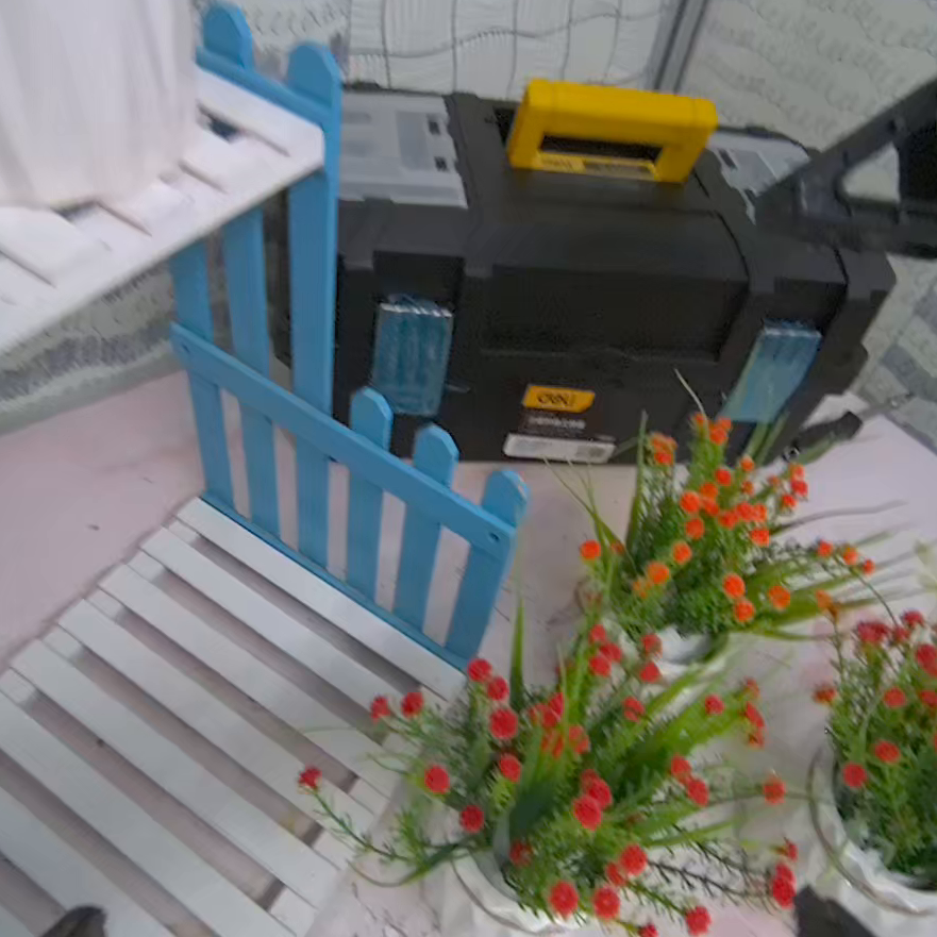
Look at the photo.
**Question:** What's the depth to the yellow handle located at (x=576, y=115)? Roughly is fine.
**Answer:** about 425 millimeters

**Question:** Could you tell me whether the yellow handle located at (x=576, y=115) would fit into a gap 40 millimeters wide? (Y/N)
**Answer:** N

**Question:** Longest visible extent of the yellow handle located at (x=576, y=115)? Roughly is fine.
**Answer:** about 123 millimeters

